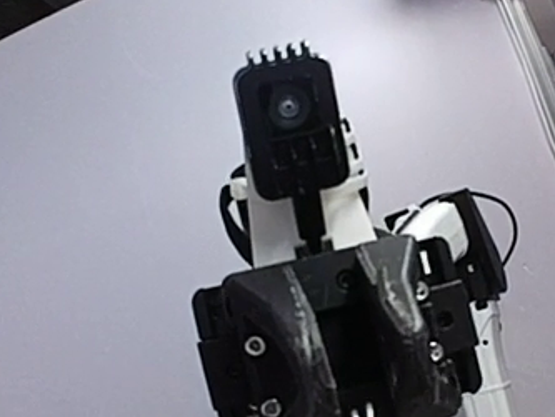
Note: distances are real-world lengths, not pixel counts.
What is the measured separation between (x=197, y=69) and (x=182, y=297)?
0.323 meters

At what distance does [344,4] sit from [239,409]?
2.223ft

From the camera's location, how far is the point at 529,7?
2.325 feet

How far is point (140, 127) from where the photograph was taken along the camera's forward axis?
796 millimetres

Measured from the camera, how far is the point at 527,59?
0.713 m

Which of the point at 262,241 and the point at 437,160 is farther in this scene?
the point at 437,160

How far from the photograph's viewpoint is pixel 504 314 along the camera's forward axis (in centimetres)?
71.7

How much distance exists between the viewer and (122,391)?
79.0 cm

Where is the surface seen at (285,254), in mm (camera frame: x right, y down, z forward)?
(3, 18, 216)

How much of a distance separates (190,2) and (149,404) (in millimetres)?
590

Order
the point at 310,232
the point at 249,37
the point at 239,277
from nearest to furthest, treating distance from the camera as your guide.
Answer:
the point at 239,277, the point at 310,232, the point at 249,37

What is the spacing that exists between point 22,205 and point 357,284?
2.503ft

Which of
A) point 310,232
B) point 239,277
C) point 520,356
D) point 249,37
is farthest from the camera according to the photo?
point 249,37

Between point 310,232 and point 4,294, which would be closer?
point 310,232

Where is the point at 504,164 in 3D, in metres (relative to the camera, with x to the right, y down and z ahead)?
(0.310, -0.061, 0.724)

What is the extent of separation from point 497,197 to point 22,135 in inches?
28.15

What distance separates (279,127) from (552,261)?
64.7cm

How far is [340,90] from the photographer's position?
757mm

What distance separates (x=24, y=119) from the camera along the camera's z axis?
32.45 inches

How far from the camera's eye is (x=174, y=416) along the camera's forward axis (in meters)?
0.778

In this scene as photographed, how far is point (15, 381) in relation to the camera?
2.681 ft

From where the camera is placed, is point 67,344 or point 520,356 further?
point 67,344

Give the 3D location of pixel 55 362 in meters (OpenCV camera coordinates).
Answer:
(-0.349, 0.234, 0.807)
